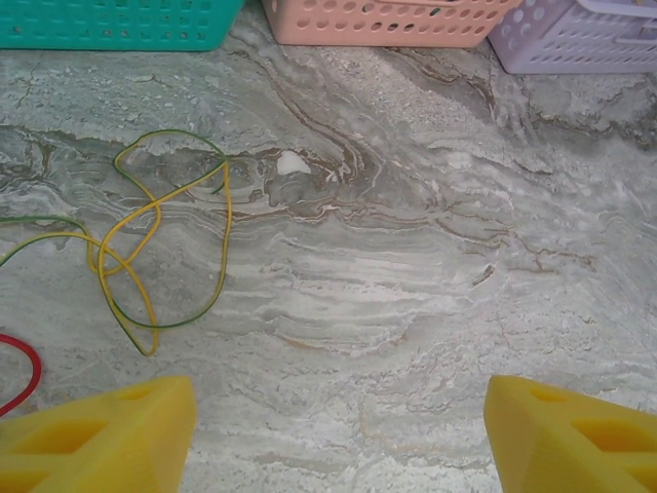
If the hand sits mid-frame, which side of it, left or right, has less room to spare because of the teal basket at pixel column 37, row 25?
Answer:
left
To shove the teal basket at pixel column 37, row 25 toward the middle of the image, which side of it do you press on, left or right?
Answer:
left
